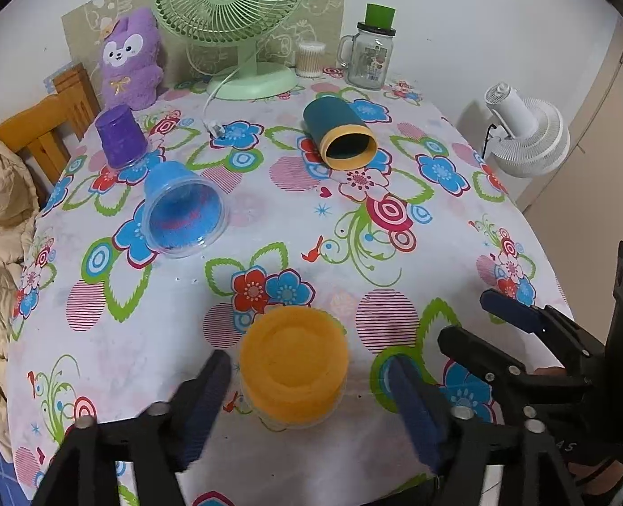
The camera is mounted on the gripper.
How far away from the viewer does the blue cup at (181, 216) sit?
Answer: 257 mm.
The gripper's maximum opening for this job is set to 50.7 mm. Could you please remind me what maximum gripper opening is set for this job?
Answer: It is 50.7 mm.
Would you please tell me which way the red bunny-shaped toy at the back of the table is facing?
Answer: The bunny-shaped toy is actually purple, and it is facing towards the camera.
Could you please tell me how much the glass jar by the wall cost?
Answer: I'm sorry, but the jar's price can't be told from a photo.
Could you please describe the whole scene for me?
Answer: A table covered with a colourful floral cloth holds several cups and containers, a round orange-topped item, a glass jar and a purple bunny-shaped toy. A green fan stands at the back and a white fan is on the right. Black gripper fingers reach in from the bottom and right, and part of a wooden chair is visible on the left.
